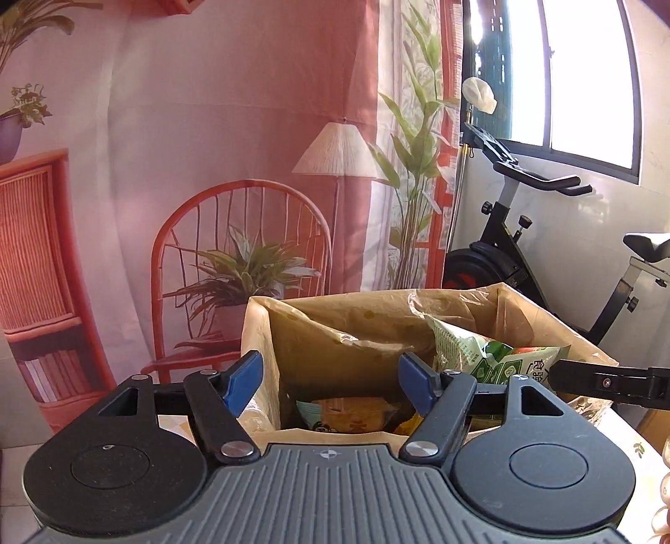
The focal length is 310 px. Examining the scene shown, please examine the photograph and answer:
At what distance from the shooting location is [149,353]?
0.54 metres

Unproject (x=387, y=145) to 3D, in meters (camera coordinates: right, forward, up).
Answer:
(0.145, 0.722, 0.342)

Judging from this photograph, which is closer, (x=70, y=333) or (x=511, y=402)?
(x=511, y=402)

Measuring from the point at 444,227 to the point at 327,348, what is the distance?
31.74 inches

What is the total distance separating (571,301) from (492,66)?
1.30 metres

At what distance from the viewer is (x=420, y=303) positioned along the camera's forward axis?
0.33 meters

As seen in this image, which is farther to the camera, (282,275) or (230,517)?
(282,275)

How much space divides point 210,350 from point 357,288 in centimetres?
41.0

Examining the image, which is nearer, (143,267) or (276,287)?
(143,267)

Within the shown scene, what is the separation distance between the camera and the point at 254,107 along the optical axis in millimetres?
500

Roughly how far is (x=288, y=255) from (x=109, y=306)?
379 millimetres

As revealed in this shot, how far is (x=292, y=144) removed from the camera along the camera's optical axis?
0.58 m

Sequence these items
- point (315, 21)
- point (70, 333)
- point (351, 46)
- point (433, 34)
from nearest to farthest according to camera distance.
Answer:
1. point (70, 333)
2. point (315, 21)
3. point (351, 46)
4. point (433, 34)

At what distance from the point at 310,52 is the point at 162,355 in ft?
2.26

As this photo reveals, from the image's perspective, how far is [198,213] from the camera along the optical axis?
51.4 centimetres

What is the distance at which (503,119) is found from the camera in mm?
1307

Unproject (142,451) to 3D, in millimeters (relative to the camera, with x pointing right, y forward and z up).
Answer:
(-42, 54, -38)

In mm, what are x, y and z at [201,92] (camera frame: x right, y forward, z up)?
(-219, 433, 326)

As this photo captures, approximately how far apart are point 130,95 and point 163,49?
9.8 cm

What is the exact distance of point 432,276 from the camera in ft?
3.38

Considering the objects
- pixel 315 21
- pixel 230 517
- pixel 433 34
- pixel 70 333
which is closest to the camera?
pixel 230 517

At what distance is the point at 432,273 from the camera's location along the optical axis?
102.3 cm

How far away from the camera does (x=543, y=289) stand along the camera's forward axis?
3.883ft
